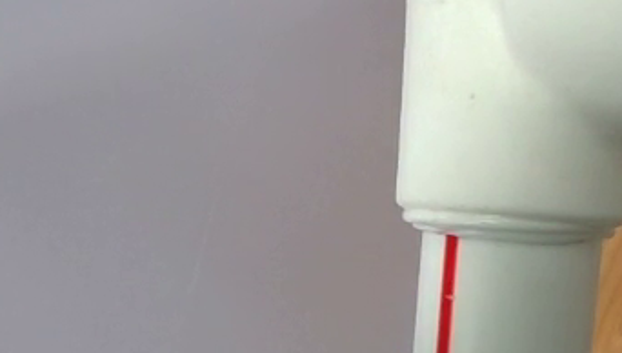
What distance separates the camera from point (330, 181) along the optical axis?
1.939ft

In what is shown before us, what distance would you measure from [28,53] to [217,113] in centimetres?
10.9

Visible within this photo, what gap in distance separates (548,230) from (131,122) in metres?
0.44

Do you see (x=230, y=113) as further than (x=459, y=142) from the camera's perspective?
Yes

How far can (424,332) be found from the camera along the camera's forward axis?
0.10m

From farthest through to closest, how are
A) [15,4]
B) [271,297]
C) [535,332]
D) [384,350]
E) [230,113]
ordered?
[384,350] → [271,297] → [230,113] → [15,4] → [535,332]

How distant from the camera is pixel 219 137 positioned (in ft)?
1.78

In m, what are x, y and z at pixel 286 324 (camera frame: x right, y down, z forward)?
(-0.018, 0.118, 0.635)

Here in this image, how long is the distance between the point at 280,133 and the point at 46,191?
0.481 feet

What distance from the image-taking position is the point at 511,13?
0.304ft

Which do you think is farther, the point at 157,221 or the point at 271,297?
the point at 271,297

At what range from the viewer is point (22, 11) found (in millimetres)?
468

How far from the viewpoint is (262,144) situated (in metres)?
0.56

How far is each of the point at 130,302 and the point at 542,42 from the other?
510mm

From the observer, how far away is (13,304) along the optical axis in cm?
53.6

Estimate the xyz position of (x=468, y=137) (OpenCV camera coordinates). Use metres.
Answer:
(0.019, -0.005, 0.097)

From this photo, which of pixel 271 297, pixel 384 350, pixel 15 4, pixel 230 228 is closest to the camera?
pixel 15 4

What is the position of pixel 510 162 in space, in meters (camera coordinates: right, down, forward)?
(0.024, -0.002, 0.095)

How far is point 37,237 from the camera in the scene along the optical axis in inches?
20.63

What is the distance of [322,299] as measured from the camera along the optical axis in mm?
639

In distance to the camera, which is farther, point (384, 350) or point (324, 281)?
point (384, 350)

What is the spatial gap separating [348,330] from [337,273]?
0.200 feet

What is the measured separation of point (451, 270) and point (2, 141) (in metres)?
0.43
